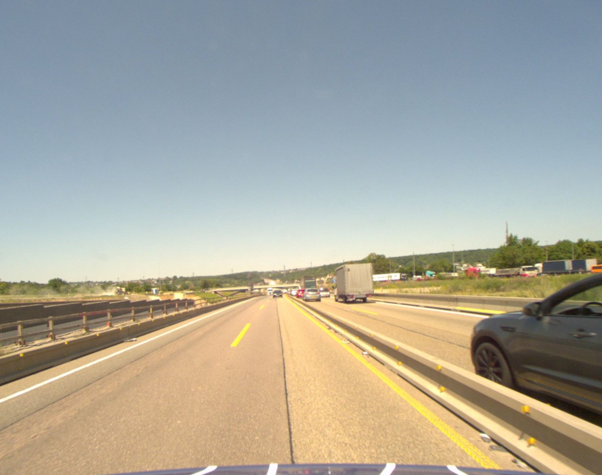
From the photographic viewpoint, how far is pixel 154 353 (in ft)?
28.5

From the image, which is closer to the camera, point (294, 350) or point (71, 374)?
point (71, 374)

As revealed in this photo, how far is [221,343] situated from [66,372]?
419 cm

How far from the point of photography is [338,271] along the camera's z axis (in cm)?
3185

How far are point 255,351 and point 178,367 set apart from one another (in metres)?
2.19

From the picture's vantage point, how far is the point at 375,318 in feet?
55.1

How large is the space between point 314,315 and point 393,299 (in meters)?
11.2

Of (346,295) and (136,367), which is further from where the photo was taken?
(346,295)

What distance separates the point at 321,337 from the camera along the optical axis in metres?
11.0

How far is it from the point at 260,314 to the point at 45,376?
14734 mm

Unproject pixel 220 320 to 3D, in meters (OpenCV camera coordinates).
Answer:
(-4.20, 4.34, 17.42)

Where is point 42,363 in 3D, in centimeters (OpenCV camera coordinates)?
(-572, 275, 692)

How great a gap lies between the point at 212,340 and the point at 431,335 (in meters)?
6.93

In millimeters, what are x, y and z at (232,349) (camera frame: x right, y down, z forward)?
(-1875, 3048, 9028)

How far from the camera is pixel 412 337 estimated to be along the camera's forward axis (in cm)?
1061

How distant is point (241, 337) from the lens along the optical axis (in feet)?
36.8

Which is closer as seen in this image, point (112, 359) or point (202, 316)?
point (112, 359)

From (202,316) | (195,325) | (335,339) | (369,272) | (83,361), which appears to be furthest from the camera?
(369,272)

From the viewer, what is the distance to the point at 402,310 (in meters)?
21.1

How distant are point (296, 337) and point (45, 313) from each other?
5396 centimetres

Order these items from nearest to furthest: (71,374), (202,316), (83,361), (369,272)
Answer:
(71,374) → (83,361) → (202,316) → (369,272)

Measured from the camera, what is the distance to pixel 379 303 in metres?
28.0

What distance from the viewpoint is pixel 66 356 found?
25.5 ft
